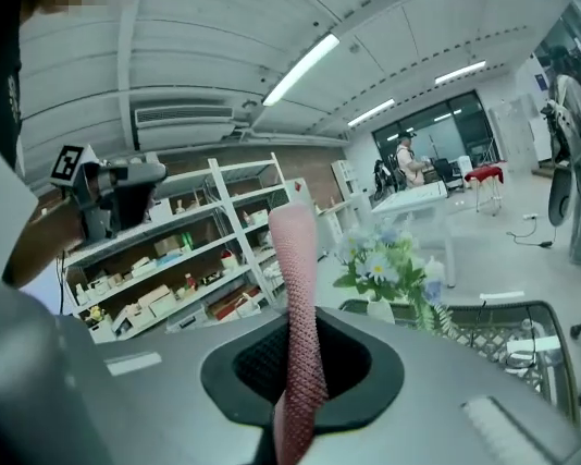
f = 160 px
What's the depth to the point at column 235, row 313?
1.85 meters
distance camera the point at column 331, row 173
4.62 meters
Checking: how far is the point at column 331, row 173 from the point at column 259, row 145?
2.36 meters
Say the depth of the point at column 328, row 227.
3.28 meters
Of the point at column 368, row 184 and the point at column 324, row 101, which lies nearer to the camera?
The point at column 324, row 101
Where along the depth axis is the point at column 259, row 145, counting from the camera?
3.18 meters
